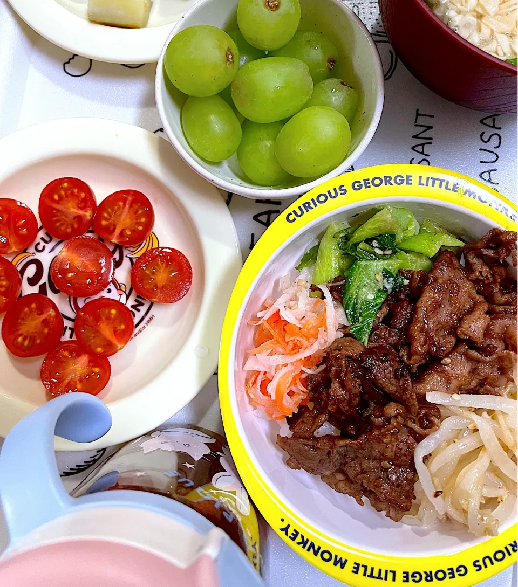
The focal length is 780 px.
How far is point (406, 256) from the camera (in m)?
0.307
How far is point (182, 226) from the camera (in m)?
0.353
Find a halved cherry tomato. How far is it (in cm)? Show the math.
Pixel: (74, 370)
Endpoints: (41, 368), (111, 373)
Span in pixels = sqrt((111 - 41)**2 + (373 - 368)**2) = 70 px
Physical span ~ 3.0 cm
Depth = focal length * physical span / span in pixels = 780 * 3.0 / 70 = 33.4 cm
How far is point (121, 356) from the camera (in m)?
0.351
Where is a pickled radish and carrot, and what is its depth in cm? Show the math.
Pixel: (290, 346)
Endpoints: (265, 413), (310, 282)
Span in pixels = sqrt((310 - 265)**2 + (413 - 282)**2) = 139 px
Physical span ~ 5.5 cm
Depth = focal length * physical span / span in pixels = 780 * 5.5 / 139 = 30.9 cm
